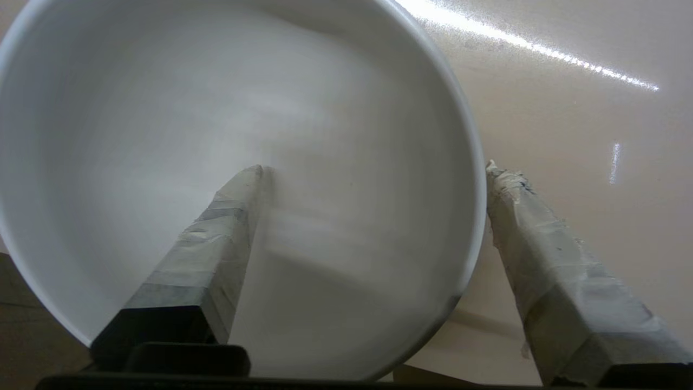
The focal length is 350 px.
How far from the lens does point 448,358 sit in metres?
0.187

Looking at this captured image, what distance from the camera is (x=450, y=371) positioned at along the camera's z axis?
18.6 cm
